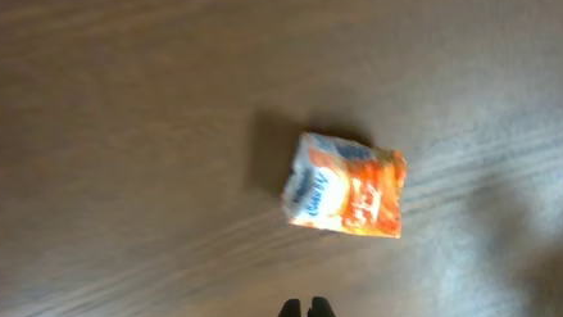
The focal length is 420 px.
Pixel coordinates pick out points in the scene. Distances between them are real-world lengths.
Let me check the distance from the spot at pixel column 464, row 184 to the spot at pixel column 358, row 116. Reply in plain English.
I get 98 mm.
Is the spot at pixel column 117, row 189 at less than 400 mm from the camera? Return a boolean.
true
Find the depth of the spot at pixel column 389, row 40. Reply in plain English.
Roughly 252 mm.
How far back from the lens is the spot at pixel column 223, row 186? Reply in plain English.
Somewhere near 264 mm.
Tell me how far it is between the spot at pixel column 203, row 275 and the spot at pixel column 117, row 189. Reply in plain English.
It comes to 79 mm.
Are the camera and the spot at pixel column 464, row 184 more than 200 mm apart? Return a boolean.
true
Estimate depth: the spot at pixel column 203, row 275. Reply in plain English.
279 mm from the camera.
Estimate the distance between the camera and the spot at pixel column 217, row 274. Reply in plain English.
281 mm, roughly.
